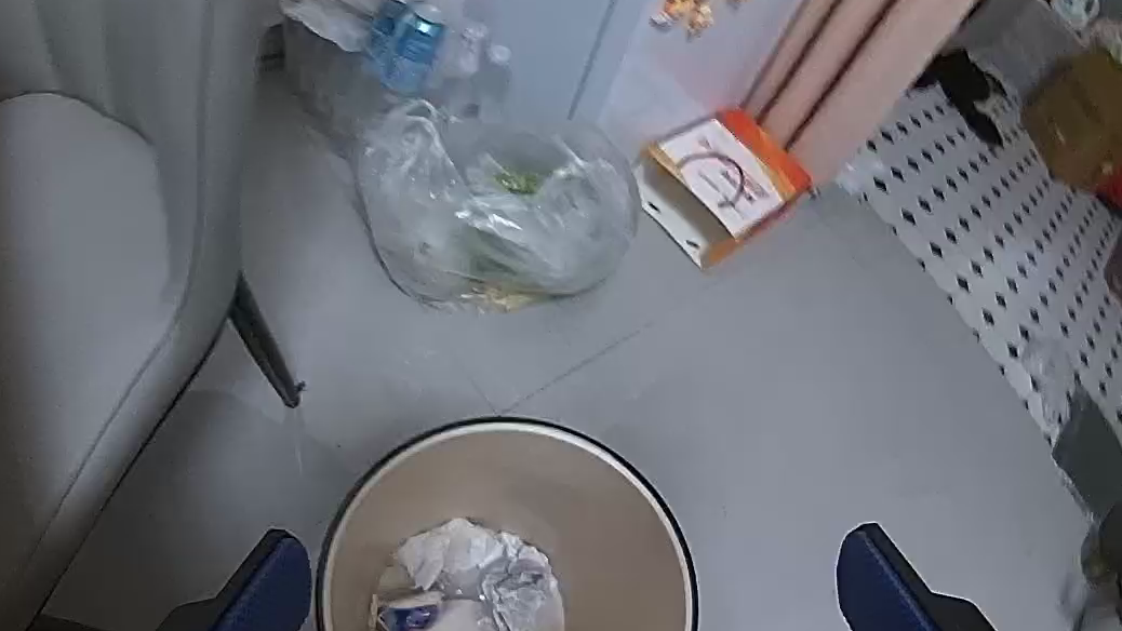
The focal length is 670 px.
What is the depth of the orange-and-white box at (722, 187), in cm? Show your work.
Actual span ~ 21.8 cm
Edge pixels: (673, 134), (761, 230)
Apparent span = sqrt((761 - 673)**2 + (230 - 134)**2) = 130 px
Depth = focal length * actual span / apparent span = 670 * 21.8 / 130 = 112.4 cm
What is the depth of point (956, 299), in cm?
127.7
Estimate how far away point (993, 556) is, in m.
0.99
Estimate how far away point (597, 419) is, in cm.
91.9
